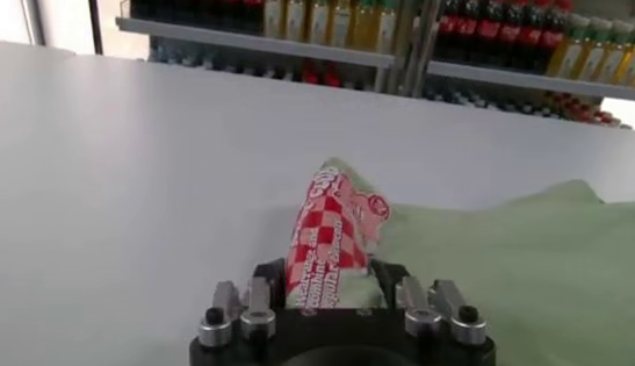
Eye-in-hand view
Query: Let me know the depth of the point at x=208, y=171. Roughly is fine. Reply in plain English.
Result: It's about 13 in away.
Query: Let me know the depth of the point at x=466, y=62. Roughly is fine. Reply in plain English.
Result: It's about 50 in away.
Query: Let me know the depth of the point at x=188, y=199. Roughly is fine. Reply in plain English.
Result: It's about 11 in away.
